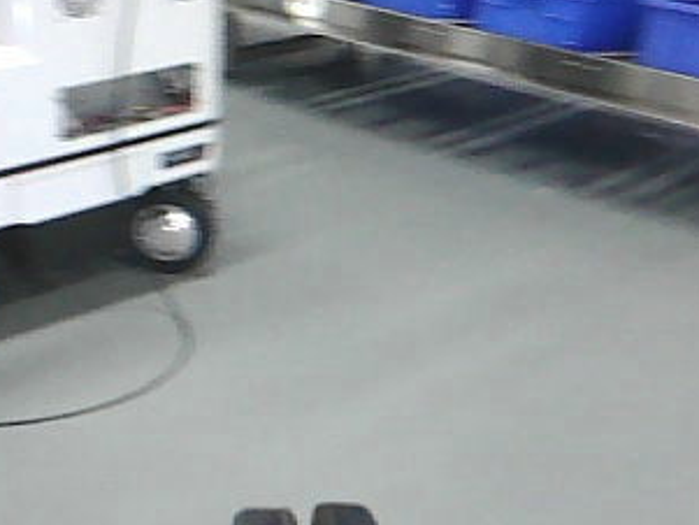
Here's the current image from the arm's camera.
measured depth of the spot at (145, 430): 6.1 feet
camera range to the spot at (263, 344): 7.1 feet
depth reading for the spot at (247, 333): 7.2 feet
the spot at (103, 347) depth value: 6.9 feet
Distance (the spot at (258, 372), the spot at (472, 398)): 1.3 feet
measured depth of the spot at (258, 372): 6.7 feet
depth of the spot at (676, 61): 8.3 feet
